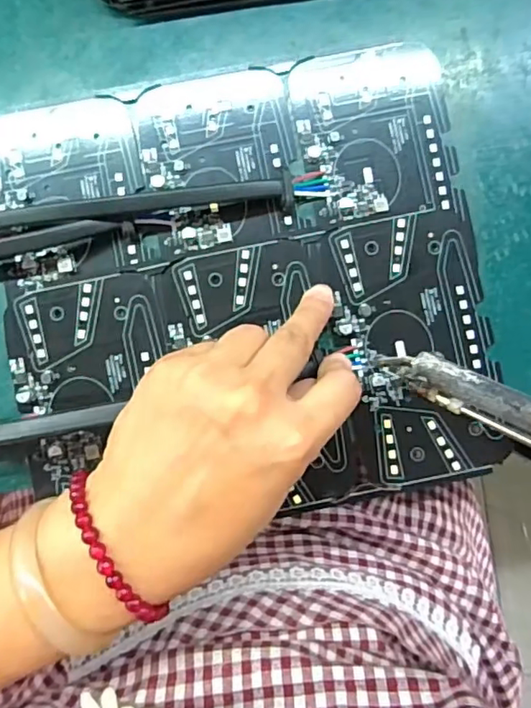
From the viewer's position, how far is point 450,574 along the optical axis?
0.41 meters

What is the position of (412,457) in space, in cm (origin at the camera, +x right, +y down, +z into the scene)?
(7.3, 5.0, 28.3)

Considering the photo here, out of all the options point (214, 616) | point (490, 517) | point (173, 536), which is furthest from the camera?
point (490, 517)

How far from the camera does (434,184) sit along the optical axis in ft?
0.92

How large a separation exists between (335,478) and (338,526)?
12.3 cm

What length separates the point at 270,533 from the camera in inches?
15.65

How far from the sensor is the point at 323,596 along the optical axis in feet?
1.14

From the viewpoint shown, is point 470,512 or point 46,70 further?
point 470,512

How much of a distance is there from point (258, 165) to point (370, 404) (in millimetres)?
133

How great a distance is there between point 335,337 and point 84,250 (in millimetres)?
134

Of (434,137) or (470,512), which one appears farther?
(470,512)

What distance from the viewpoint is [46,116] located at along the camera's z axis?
0.28 m

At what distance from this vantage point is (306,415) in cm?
21.2

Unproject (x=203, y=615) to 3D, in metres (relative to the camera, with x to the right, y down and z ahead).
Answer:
(-0.036, 0.150, 0.342)

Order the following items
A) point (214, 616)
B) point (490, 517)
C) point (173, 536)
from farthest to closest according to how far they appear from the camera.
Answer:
point (490, 517) > point (214, 616) > point (173, 536)

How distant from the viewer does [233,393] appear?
0.657ft

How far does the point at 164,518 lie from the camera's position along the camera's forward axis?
0.686ft

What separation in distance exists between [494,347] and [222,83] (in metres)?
0.19

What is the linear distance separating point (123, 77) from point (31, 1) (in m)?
0.06

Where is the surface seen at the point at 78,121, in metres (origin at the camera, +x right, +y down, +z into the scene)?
(-0.096, -0.120, 0.279)

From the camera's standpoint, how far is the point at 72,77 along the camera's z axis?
280 mm

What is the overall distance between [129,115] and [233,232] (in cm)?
8.1

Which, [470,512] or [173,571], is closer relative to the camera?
[173,571]
